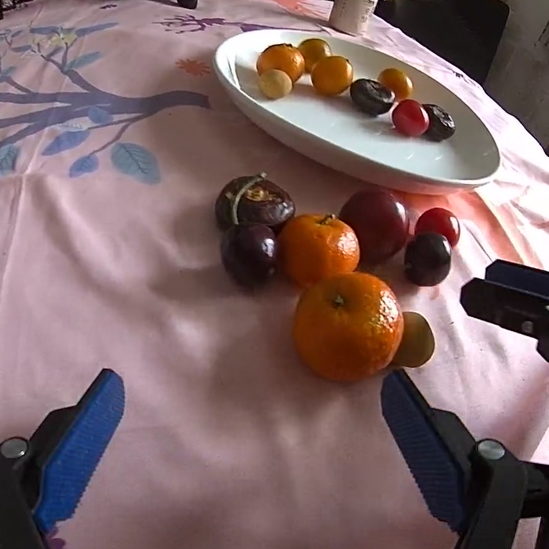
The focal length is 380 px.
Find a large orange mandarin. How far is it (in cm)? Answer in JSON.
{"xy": [347, 331], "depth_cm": 13.3}
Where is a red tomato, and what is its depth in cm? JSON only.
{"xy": [439, 220], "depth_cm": 19.9}
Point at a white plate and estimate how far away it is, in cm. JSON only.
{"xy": [367, 160], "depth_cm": 19.5}
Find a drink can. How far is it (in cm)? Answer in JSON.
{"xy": [354, 3], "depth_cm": 45.0}
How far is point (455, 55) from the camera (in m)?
1.174
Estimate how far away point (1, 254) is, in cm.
15.7
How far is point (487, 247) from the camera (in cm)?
22.9
